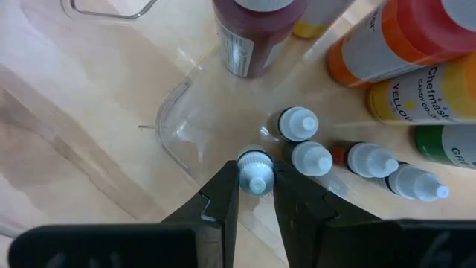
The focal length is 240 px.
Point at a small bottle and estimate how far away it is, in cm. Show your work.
Pixel: (369, 160)
Edge pixels: (365, 143), (365, 177)
Size in the image = 177 - 143 = 34 px
Physical size: about 1.8 cm
Depth = focal length * physical size / size in the image = 240 * 1.8 / 34 = 12.7 cm
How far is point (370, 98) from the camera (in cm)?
15.8
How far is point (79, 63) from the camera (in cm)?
15.9
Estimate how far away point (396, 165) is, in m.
0.11
